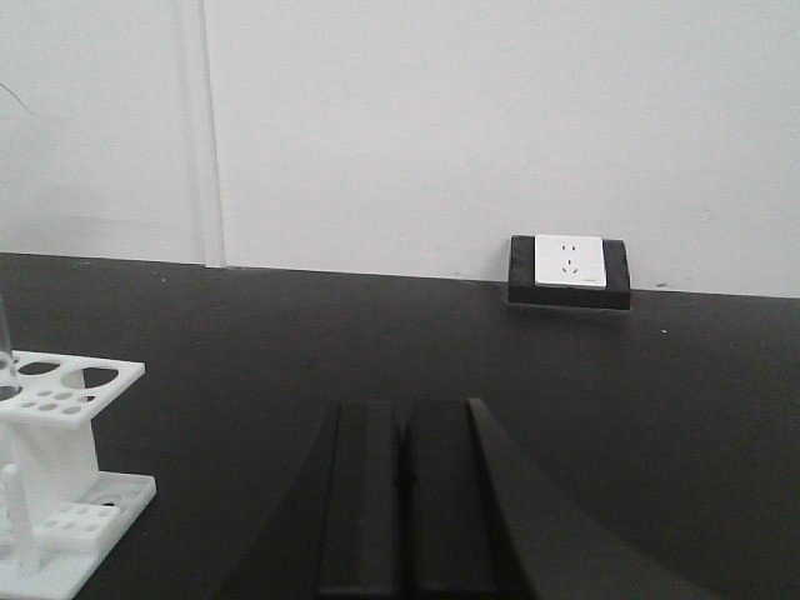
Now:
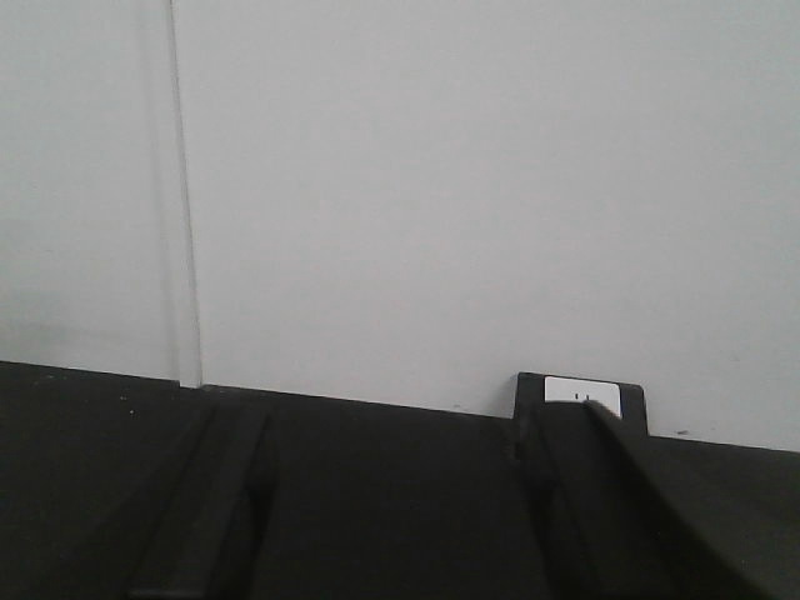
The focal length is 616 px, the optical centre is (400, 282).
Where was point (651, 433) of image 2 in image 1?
[633, 286]
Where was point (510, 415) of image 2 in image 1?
[505, 278]
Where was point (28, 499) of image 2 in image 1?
[78, 327]
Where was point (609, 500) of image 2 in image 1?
on the gripper
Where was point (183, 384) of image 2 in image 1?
[208, 265]
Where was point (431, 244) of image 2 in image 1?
[429, 118]
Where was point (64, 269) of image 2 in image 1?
[98, 162]
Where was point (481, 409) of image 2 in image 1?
[479, 274]
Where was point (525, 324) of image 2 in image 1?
[516, 189]
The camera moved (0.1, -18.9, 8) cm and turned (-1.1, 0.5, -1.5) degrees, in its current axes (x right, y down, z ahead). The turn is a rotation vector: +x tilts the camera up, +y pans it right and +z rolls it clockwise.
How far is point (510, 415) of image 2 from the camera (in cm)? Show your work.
Match in image 1: (505, 278)
Lens distortion: small
With the camera's turn undone = (505, 278) rotated by (1.1, -0.5, 1.5) degrees = (500, 269)
Disparity in y = 269 - 415 = -146 px
Pixels from centre = 269 - 282 = -13 px
Depth = (focal length * move down - pixels from centre * move ahead) / disparity = (616 * (-18.9) - (-13) * 8) / (-146) = (-11642.4 - (-104)) / (-146) = -11538.4 / (-146) = 79.0 cm
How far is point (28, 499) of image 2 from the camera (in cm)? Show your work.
Match in image 1: (78, 327)
Lens distortion: small
With the camera's turn undone = (78, 327) rotated by (1.1, -0.5, 1.5) degrees = (71, 307)
Disparity in y = 307 - 499 = -192 px
Pixels from centre = 307 - 282 = 25 px
Depth = (focal length * move down - pixels from centre * move ahead) / disparity = (616 * (-18.9) - 25 * 8) / (-192) = (-11642.4 - 200) / (-192) = -11842.4 / (-192) = 61.7 cm
